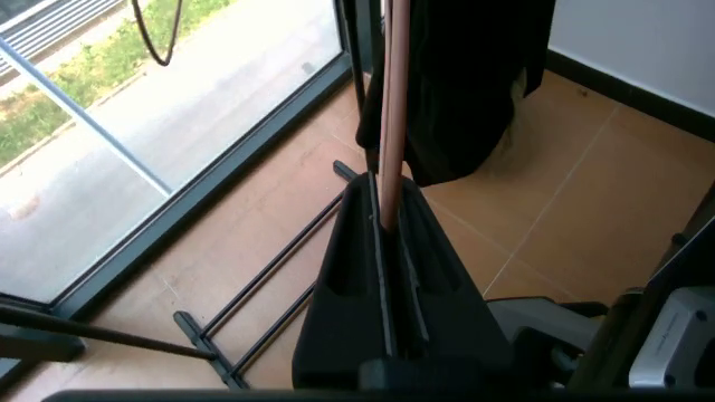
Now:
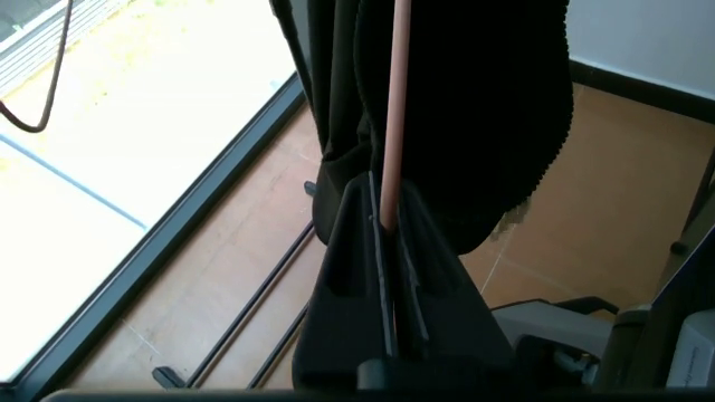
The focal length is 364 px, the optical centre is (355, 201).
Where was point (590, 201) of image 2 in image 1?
[608, 216]
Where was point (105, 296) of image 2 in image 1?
[138, 240]
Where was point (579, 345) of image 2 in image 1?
[577, 344]
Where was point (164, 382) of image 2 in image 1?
[183, 325]
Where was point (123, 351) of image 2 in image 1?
[148, 292]
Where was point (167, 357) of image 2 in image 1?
[187, 304]
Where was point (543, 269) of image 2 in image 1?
[552, 274]
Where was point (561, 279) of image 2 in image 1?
[568, 286]
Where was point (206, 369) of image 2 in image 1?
[222, 319]
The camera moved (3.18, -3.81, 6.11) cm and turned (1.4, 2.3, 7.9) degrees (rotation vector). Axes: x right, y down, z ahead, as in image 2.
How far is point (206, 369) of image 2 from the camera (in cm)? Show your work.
Same point in image 1: (222, 319)
Lens distortion: small
Without the rotation = (222, 319) rotated by (-1.4, -2.3, -7.9) degrees = (223, 349)
Disparity in y = 349 − 369 = -20 px
Pixels from centre = 349 − 201 = 148 px
Depth = (focal length × move down − pixels from centre × move ahead) / disparity = (364 × (-3.81) − 148 × 6.11) / (-20) = (-1386.84 − 904.28) / (-20) = -2291.12 / (-20) = 114.6 cm
